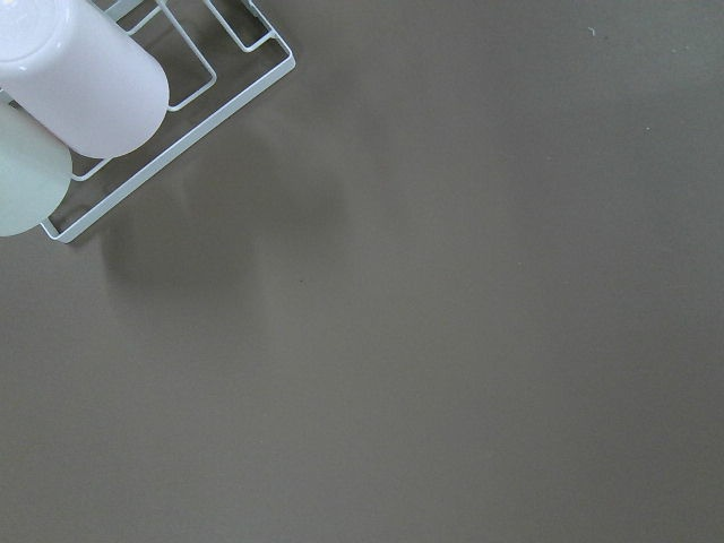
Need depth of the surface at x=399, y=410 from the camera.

The surface at x=399, y=410 sits about 36.6 cm away.

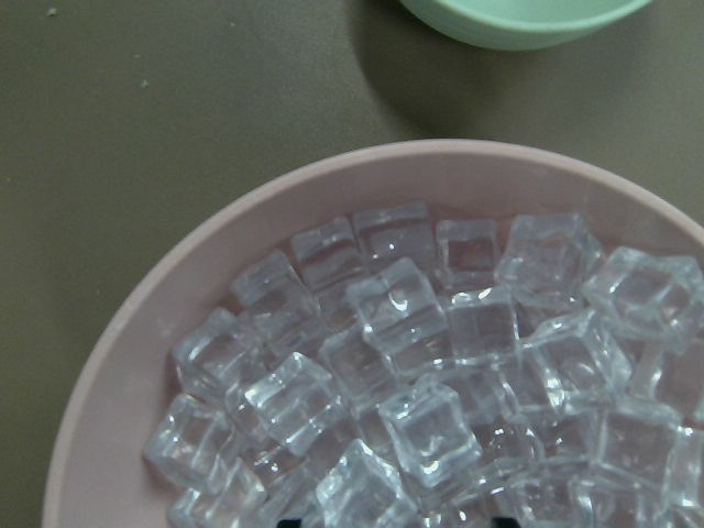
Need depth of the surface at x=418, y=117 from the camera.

The surface at x=418, y=117 sits about 22.7 cm away.

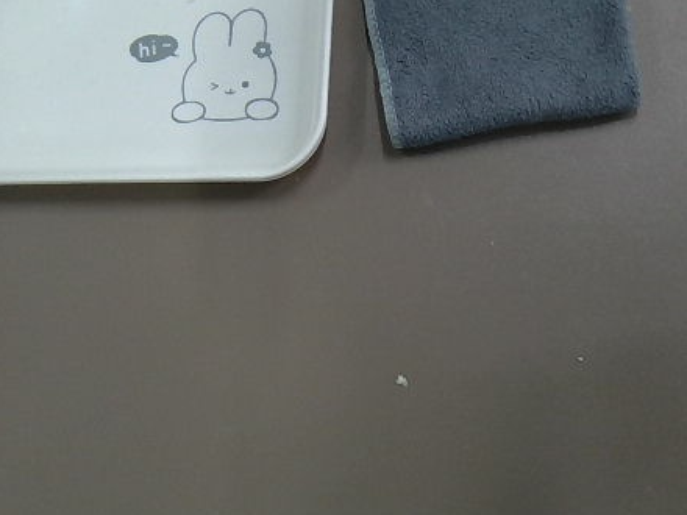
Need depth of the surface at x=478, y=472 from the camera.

The surface at x=478, y=472 sits about 32.5 cm away.

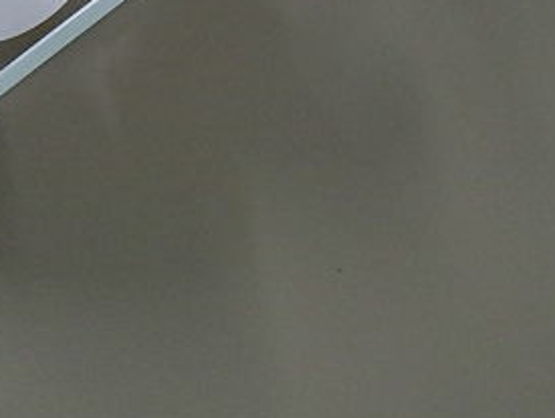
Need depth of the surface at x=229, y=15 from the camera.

The surface at x=229, y=15 sits about 36.9 cm away.

